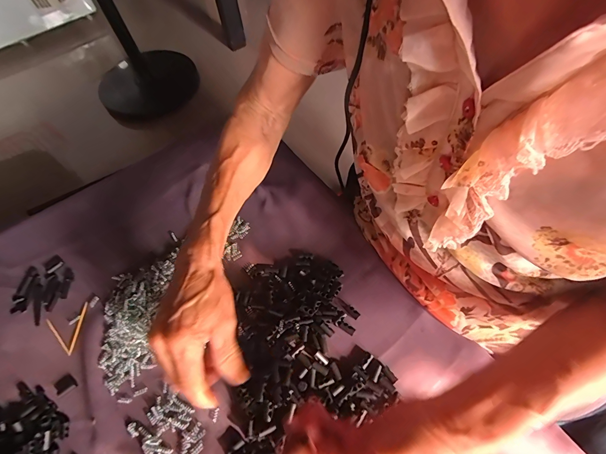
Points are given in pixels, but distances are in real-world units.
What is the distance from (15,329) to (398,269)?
18.46 inches

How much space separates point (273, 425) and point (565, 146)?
0.327 metres

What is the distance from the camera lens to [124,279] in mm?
408

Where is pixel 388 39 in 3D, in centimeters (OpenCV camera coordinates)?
(5.6, -12.2, 20.4)

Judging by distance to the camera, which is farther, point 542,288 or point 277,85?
point 277,85

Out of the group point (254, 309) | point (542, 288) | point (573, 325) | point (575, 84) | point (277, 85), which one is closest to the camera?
point (575, 84)

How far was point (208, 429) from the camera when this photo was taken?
32.4 centimetres

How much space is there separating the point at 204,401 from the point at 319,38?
0.317 m

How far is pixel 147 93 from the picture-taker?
1.249 m

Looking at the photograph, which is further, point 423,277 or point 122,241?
point 122,241

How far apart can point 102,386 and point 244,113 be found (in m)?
0.343

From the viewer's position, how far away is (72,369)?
1.178 ft

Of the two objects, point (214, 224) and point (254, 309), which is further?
point (254, 309)

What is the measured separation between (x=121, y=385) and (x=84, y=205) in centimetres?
26.7

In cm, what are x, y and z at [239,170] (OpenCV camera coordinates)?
(-6.9, -6.1, 34.2)

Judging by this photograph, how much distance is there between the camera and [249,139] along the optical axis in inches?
13.93

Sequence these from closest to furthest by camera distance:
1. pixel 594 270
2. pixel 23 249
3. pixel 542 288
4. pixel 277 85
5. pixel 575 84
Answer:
pixel 575 84
pixel 594 270
pixel 542 288
pixel 277 85
pixel 23 249

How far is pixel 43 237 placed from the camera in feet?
1.445

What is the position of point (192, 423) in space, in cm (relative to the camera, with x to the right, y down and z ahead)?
(-11.5, 20.4, 32.7)

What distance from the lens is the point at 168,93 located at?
4.306 ft

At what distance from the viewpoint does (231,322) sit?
27.1 cm

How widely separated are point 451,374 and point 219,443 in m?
0.252

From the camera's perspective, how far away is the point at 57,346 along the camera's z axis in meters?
0.372
